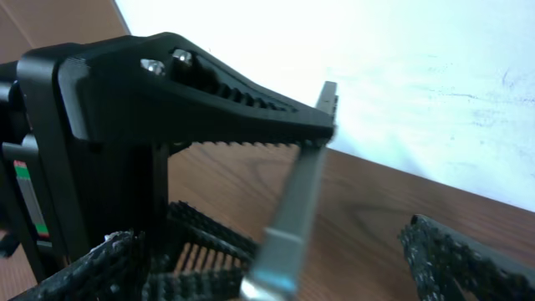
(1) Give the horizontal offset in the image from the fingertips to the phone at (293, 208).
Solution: Right: 0.3 inches
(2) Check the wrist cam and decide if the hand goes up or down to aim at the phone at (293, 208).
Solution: Up
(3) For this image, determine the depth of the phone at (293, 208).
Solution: 2.6 inches
